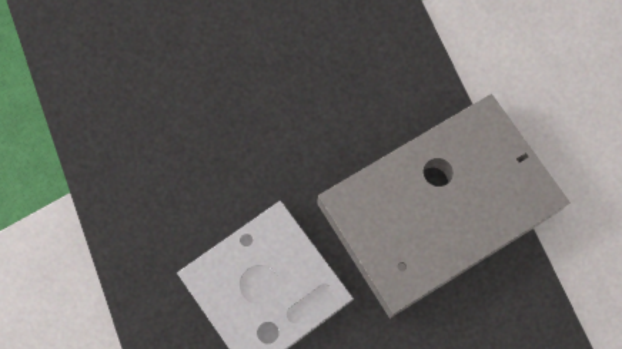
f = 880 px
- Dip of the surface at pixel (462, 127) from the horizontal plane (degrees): 0
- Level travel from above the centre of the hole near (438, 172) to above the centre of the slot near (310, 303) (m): 0.159
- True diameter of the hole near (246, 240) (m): 0.011
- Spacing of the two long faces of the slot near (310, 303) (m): 0.015
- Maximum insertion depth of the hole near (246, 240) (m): 0.006
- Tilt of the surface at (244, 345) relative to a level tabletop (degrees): 0
